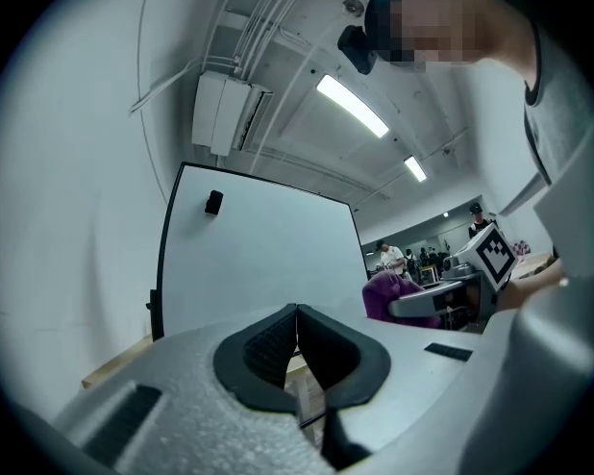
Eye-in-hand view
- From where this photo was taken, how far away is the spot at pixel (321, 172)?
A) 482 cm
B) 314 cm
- B
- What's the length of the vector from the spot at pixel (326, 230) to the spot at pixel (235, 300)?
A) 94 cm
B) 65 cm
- B
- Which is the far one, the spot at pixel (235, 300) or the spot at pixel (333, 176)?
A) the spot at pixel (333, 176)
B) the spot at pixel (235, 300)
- A
